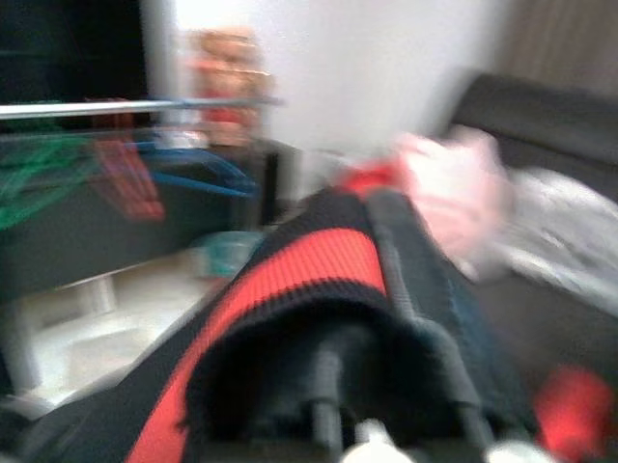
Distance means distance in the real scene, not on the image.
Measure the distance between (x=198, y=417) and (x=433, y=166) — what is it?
999mm

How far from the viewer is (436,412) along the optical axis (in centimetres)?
7.4

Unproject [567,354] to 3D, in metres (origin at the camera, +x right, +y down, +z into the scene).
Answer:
(0.574, 0.281, 0.865)

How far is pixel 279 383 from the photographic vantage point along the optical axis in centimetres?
7.4

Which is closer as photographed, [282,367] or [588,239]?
[282,367]

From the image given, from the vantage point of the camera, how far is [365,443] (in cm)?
7.3

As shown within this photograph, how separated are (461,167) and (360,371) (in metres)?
1.047

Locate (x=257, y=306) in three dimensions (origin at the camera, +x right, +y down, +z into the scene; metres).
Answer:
(-0.011, 0.016, 0.082)

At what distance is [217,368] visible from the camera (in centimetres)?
7.9

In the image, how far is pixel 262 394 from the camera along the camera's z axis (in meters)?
0.074

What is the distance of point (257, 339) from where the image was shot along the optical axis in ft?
0.261

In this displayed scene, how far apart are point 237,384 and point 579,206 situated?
43.41 inches

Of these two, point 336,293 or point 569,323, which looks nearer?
point 336,293

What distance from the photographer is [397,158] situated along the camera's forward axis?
1.011 m

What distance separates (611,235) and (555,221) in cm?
11.7

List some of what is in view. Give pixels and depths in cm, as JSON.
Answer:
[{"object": "cloth", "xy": [319, 308], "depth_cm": 7.9}]

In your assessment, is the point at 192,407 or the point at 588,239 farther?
the point at 588,239

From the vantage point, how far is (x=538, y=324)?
910mm
